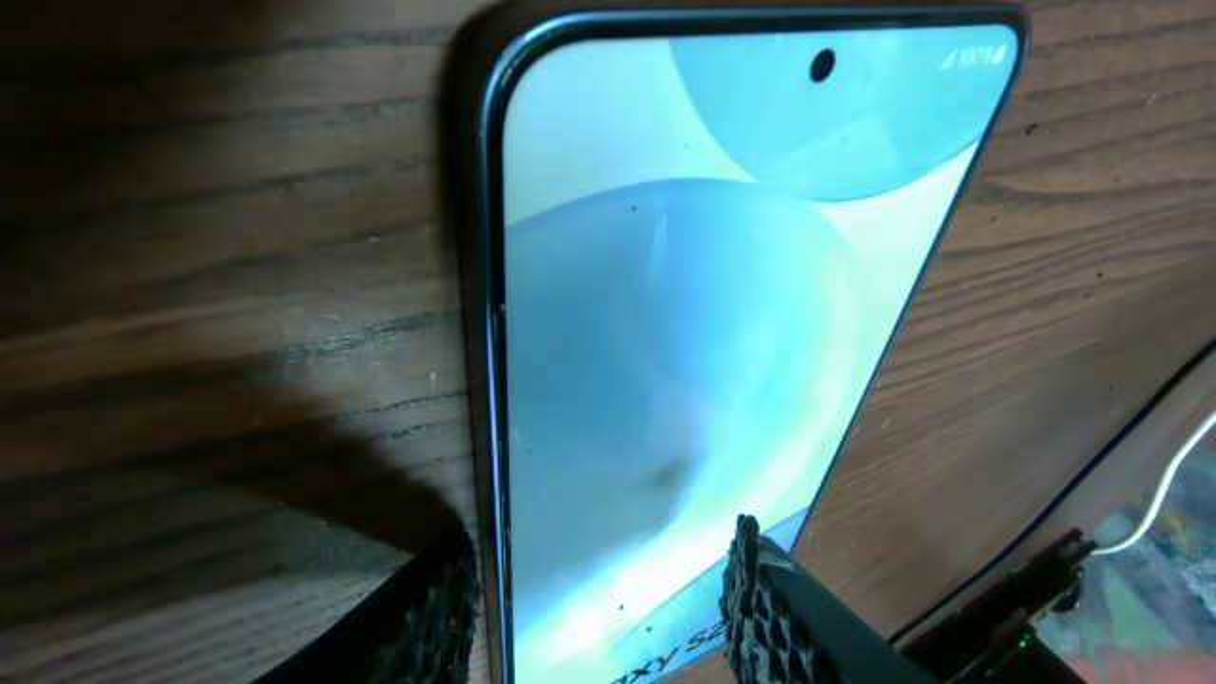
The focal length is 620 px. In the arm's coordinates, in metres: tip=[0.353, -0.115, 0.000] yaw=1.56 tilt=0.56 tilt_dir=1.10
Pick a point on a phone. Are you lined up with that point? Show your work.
Phone: at (715, 154)
Spot straight below the gripper: (586, 533)
Error right in the image ≈ 0.015 m
Error up in the image ≈ 0.061 m
Image right, in the arm's axes = (cos(yaw), sin(yaw)) = (cos(1.56), sin(1.56)) = (0.011, 1.000)
Image up, in the arm's axes = (-sin(yaw), cos(yaw)) = (-1.000, 0.011)
Move = error right × image right + error up × image up = 0.015 × (0.011, 1.000) + 0.061 × (-1.000, 0.011) = (-0.061, 0.016) m
Goal = tip + move = (0.353, -0.115) + (-0.061, 0.016) = (0.292, -0.099) m
Distance to move = √((-0.061)² + 0.016²) = 0.063 m
Lined up (within 0.02 m)? 0.063 ≥ 0.02, so no
